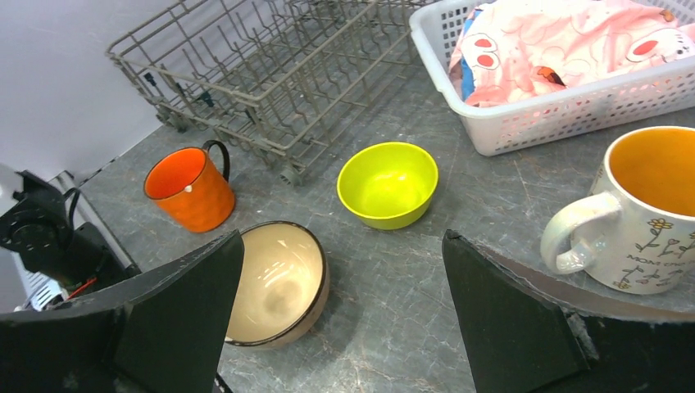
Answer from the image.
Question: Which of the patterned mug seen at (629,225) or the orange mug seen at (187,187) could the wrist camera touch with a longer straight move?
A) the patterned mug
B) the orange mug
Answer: B)

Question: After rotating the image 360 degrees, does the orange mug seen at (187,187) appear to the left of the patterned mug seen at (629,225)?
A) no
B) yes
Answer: B)

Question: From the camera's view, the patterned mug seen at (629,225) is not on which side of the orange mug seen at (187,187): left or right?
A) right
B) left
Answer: B)

